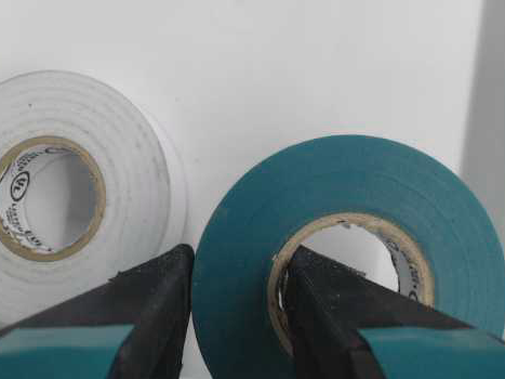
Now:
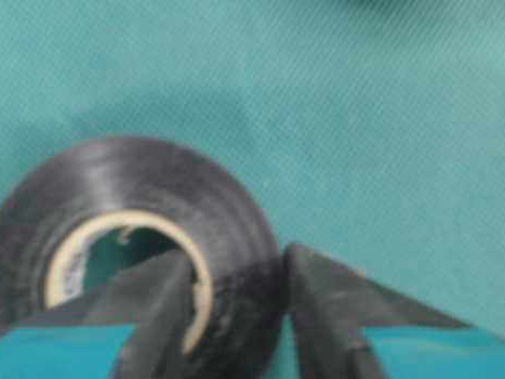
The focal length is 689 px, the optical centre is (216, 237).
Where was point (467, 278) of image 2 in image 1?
out of view
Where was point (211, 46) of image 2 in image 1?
out of view
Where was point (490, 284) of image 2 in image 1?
out of view
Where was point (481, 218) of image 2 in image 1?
out of view
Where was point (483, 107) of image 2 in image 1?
out of view
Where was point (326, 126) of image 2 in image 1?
out of view
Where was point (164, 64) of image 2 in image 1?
out of view
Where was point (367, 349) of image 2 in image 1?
on the gripper
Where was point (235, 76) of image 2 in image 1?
out of view
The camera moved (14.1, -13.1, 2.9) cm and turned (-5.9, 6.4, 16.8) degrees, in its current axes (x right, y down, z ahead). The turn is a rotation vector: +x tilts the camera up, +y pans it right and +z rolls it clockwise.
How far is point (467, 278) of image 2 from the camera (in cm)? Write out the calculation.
In image 1: out of view, so can't triangulate
Depth by eye ≈ 16.5 cm
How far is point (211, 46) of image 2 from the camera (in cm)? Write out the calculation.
In image 1: out of view, so can't triangulate
Depth by eye ≈ 16.5 cm
